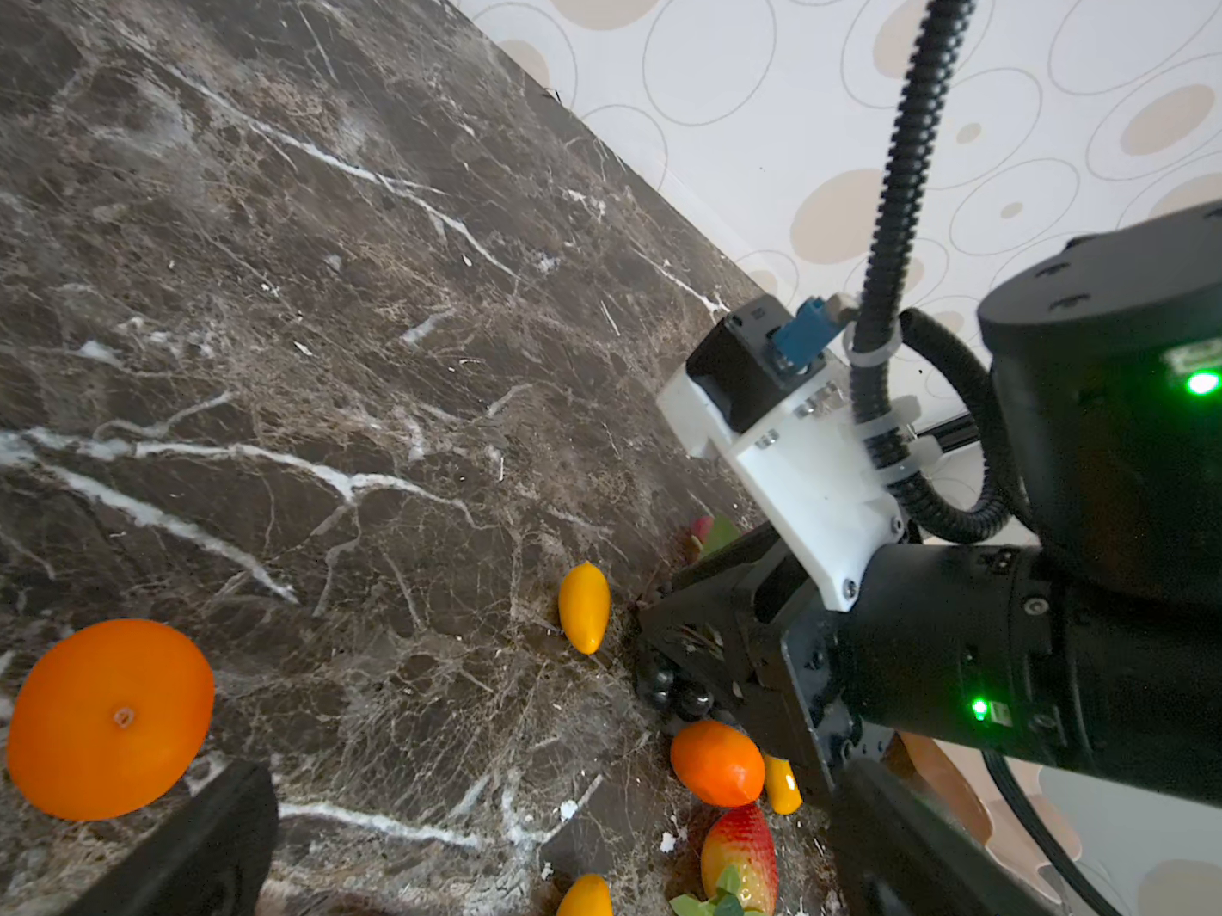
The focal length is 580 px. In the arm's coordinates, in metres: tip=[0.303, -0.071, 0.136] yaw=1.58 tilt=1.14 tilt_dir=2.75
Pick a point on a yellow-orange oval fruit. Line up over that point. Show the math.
Yellow-orange oval fruit: pixel (583, 597)
Spot straight below the gripper: (276, 813)
Gap right in the picture ~ 0.112 m
Gap up in the picture ~ 0.080 m
Picture right, in the arm's axes = (cos(yaw), sin(yaw)) = (cos(1.58), sin(1.58)) = (-0.009, 1.000)
Picture up, in the arm's axes = (-sin(yaw), cos(yaw)) = (-1.000, -0.009)
Move = gap right * picture right + gap up * picture up = 0.112 * (-0.009, 1.000) + 0.080 * (-1.000, -0.009) = (-0.081, 0.111) m
Target = tip + move = (0.303, -0.071) + (-0.081, 0.111) = (0.222, 0.040) m
Length of the move = sqrt((-0.081)**2 + 0.111**2) = 0.137 m
Lined up already (within 0.02 m)? 0.137 >= 0.02, so no
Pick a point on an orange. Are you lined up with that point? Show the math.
Orange: pixel (113, 715)
Spot straight below the gripper: (276, 813)
Gap right in the picture ~ -0.053 m
Gap up in the picture ~ 0.018 m
Picture right, in the arm's axes = (cos(yaw), sin(yaw)) = (cos(1.58), sin(1.58)) = (-0.009, 1.000)
Picture up, in the arm's axes = (-sin(yaw), cos(yaw)) = (-1.000, -0.009)
Move = gap right * picture right + gap up * picture up = -0.053 * (-0.009, 1.000) + 0.018 * (-1.000, -0.009) = (-0.018, -0.053) m
Target = tip + move = (0.303, -0.071) + (-0.018, -0.053) = (0.285, -0.124) m
Length of the move = sqrt((-0.018)**2 + (-0.053)**2) = 0.056 m
Lined up (within 0.02 m)? 0.056 >= 0.02, so no
